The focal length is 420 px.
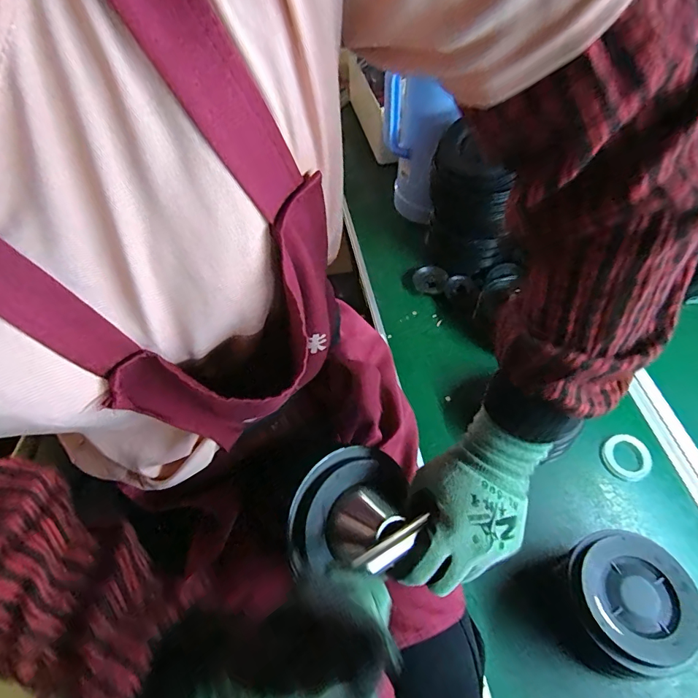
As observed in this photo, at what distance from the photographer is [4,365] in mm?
186

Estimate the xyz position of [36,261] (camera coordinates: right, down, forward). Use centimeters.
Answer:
(-12.7, -3.6, 17.3)

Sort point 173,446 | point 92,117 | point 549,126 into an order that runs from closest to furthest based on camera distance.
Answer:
point 92,117 → point 549,126 → point 173,446

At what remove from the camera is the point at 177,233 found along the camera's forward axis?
186mm

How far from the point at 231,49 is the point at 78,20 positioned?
47mm

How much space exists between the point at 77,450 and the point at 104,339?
26.1 centimetres

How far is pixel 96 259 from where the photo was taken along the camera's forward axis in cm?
18.3

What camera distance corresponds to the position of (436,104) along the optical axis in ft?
2.04

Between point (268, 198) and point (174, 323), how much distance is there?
0.08 meters

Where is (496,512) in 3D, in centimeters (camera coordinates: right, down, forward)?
(11.0, 12.2, 31.7)

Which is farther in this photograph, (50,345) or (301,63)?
(50,345)

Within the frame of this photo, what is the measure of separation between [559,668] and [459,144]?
0.62 metres

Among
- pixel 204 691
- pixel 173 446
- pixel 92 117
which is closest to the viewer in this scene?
pixel 92 117

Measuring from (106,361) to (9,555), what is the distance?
15.6 centimetres

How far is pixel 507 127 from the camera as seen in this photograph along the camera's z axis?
0.20 meters

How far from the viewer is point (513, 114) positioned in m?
0.20

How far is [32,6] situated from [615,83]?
21.2 cm

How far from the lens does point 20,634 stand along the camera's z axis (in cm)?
24.6

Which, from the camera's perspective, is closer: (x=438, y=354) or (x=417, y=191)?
(x=438, y=354)

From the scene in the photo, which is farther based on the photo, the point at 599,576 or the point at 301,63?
the point at 599,576

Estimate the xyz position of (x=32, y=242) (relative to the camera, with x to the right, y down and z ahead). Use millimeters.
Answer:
(-126, -43, 169)

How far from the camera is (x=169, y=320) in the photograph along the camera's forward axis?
21.7cm

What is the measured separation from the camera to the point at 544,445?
1.044 feet
